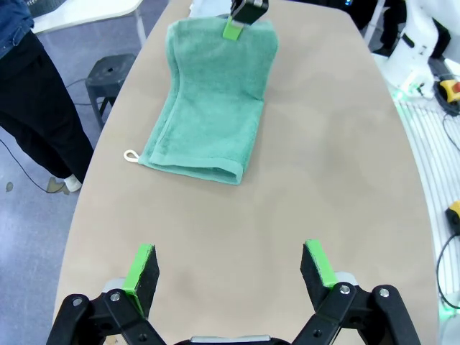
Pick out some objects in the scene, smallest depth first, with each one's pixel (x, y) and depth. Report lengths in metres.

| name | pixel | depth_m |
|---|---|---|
| green towel | [205, 128] | 0.438 |
| gray plastic stool | [106, 78] | 1.204 |

